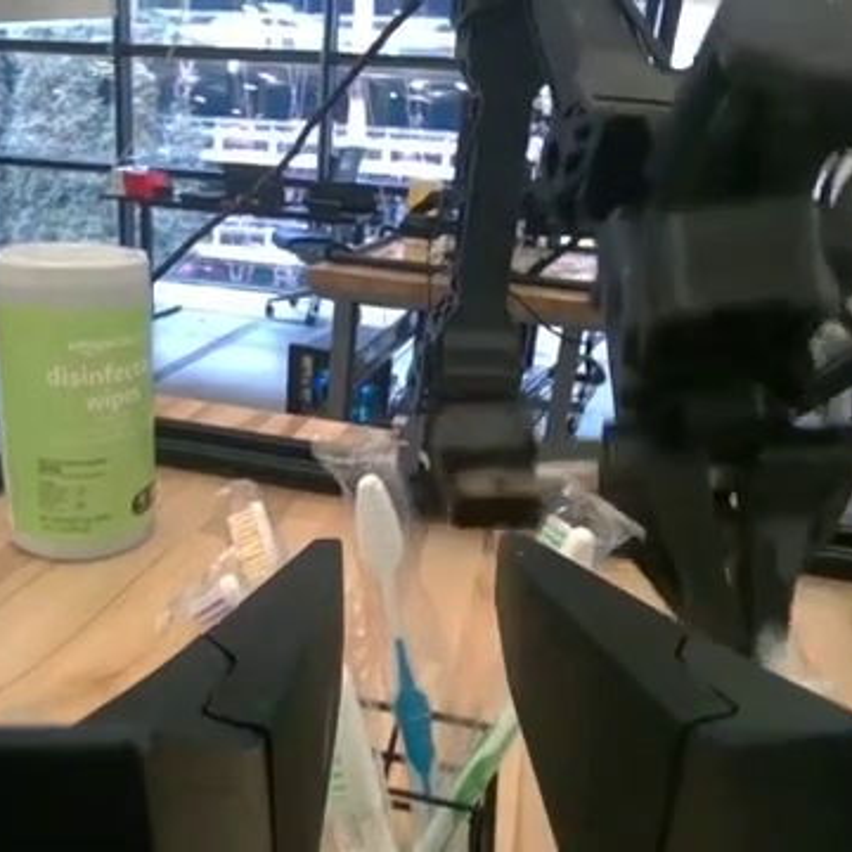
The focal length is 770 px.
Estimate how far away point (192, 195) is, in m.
3.81
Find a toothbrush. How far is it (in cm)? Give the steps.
Pixel: (382, 536)
Edges: (367, 474), (430, 770)
Span in the image = √((430 - 367)² + (770 - 474)²) = 303 px
Actual span ≈ 10.3 cm
Distance = focal length × actual span / span in the image = 770 × 10.3 / 303 = 26.2 cm
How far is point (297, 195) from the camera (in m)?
3.76
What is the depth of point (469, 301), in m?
0.58
